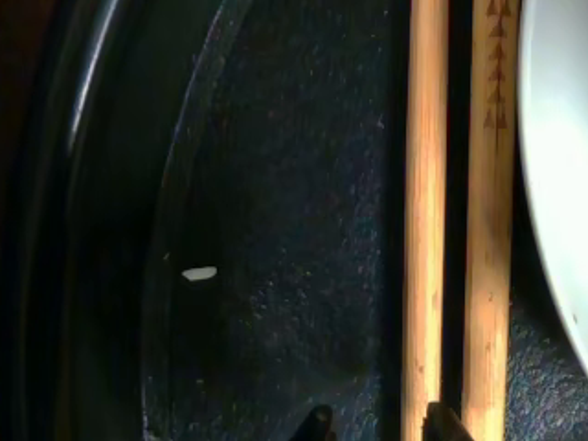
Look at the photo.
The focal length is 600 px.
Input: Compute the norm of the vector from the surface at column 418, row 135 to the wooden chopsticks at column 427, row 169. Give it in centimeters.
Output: 0.6 cm
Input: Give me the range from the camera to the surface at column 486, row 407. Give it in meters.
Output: 0.106 m
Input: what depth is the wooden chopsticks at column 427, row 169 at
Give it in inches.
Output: 4.1 in
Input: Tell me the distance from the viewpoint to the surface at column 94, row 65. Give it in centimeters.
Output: 10.0 cm
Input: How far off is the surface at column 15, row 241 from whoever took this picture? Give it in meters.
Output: 0.102 m
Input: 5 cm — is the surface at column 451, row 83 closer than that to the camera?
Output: No
